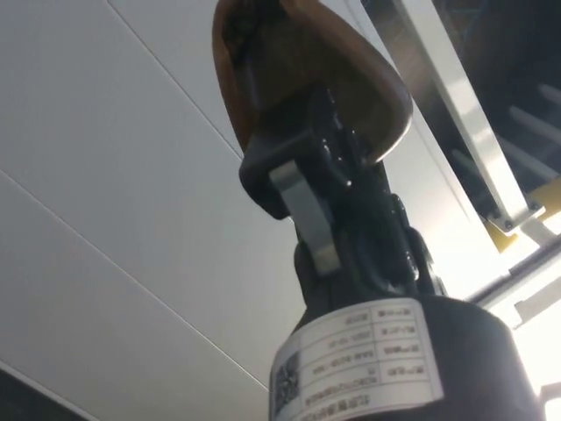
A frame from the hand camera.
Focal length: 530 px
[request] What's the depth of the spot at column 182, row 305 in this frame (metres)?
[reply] Maybe 1.399 m.
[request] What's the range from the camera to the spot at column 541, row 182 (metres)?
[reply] Depth: 2.525 m.
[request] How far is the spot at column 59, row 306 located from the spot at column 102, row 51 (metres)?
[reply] approx 0.624 m
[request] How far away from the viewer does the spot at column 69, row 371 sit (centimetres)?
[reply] It's 139.6 cm away.
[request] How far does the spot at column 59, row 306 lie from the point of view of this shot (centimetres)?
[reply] It's roughly 131.4 cm from the lens.
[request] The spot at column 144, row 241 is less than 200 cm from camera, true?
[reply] yes
